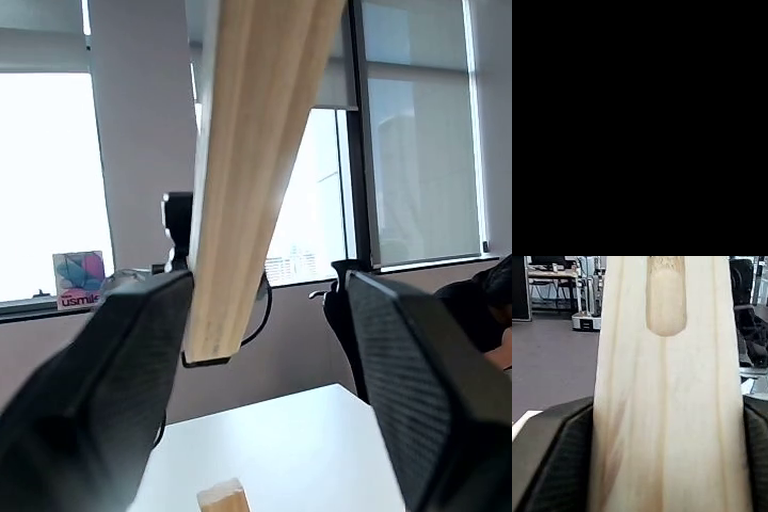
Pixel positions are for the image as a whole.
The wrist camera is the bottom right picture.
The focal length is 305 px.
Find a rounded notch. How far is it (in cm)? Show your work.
Pixel: (666, 303)
Edges: (646, 288), (685, 288)
Apparent size = 685 - 646 = 39 px
Real size ≈ 1.2 cm
Distance = focal length × real size / apparent size = 305 × 1.2 / 39 = 9.4 cm
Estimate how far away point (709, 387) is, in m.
0.08
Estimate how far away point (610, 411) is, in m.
0.08
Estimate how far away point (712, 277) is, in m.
0.09
